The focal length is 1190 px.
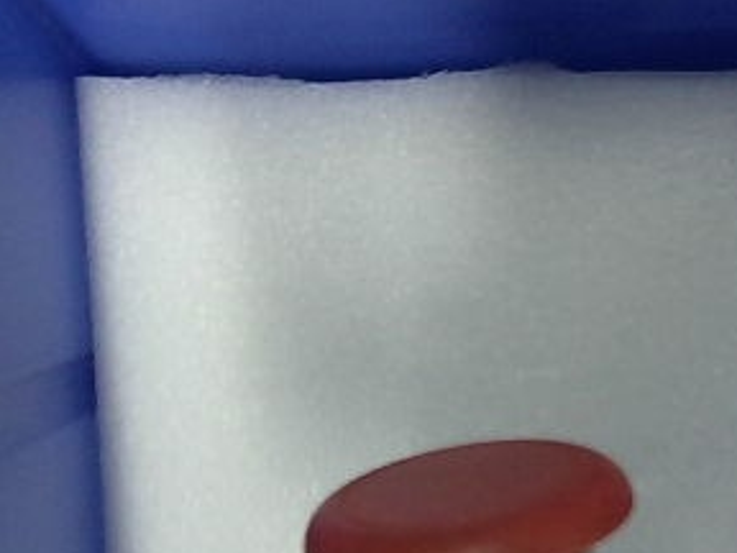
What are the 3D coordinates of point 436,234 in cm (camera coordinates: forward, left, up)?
(22.3, -1.3, 0.8)

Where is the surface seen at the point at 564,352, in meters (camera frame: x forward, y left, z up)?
(0.222, -0.037, -0.014)

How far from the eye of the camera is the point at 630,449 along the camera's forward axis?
22.2cm

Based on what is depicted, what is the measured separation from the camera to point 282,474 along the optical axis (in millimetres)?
230

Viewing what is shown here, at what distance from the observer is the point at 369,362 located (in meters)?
0.226

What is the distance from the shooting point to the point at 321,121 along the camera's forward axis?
8.81 inches

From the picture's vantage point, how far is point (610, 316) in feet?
0.724

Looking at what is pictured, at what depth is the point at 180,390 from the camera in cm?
23.0

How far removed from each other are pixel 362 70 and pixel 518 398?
0.224ft

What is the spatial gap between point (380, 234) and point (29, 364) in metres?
0.066

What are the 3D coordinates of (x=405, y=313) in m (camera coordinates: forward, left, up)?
(0.225, -0.007, -0.007)

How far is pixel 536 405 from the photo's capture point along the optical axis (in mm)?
224

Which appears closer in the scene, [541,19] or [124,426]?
[541,19]

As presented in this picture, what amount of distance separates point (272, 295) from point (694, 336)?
8.0cm

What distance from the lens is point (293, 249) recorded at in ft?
0.741

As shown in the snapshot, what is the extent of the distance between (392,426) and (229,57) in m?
0.075

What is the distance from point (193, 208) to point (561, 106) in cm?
7.1

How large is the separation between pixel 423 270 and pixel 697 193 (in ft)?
0.174

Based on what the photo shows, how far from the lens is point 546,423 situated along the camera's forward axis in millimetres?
224
